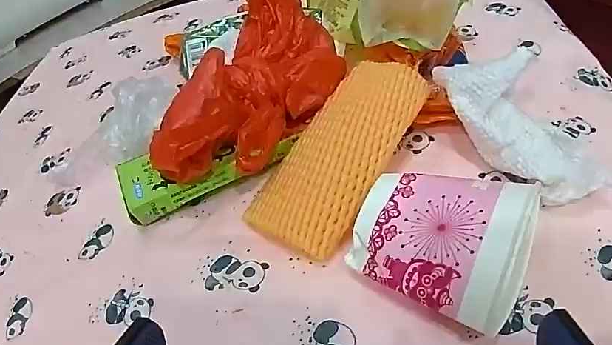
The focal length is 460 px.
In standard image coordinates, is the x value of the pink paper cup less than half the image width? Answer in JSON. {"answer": "no"}
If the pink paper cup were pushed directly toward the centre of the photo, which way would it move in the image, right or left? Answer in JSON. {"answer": "left"}
